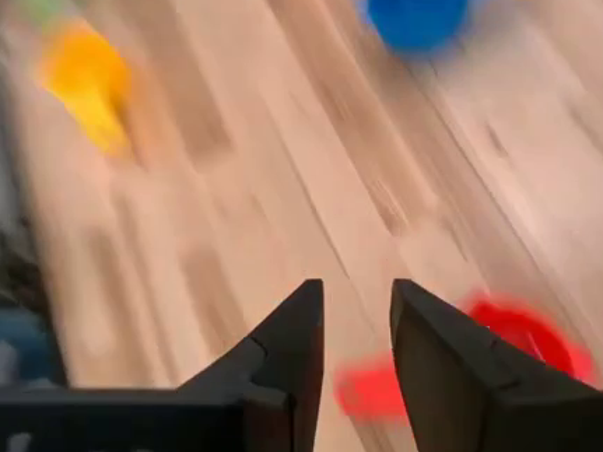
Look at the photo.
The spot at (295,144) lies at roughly 39.3 cm from the camera.
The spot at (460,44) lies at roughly 35.5 cm from the camera.
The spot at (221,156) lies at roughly 42.0 cm from the camera.
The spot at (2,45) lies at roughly 58.4 cm from the camera.
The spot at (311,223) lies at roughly 37.3 cm from the camera.
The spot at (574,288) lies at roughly 29.2 cm from the camera.
